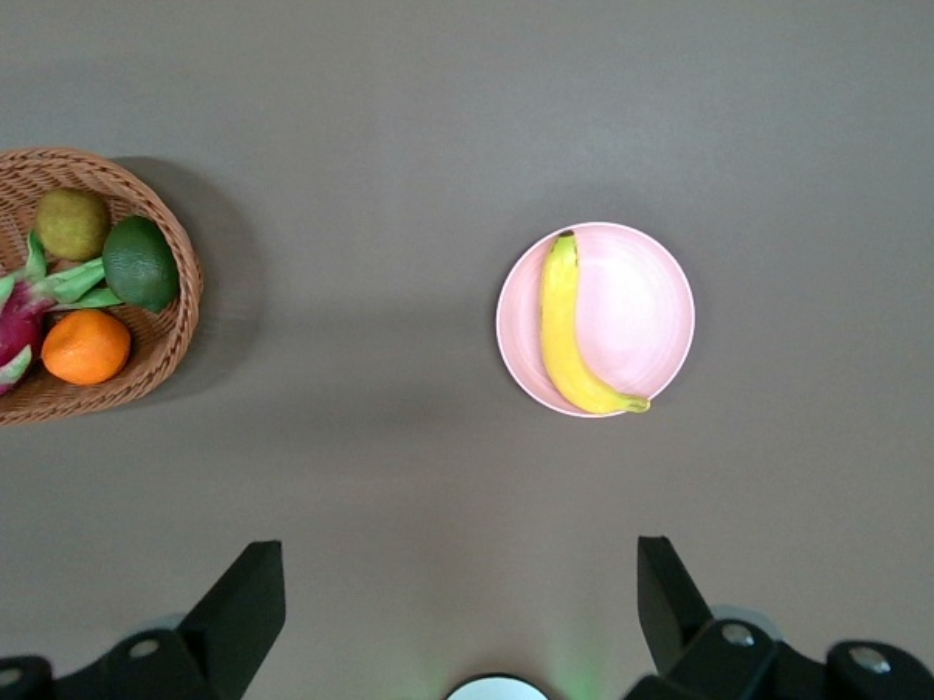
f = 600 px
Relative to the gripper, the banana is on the right.
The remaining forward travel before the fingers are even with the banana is 17.0in.
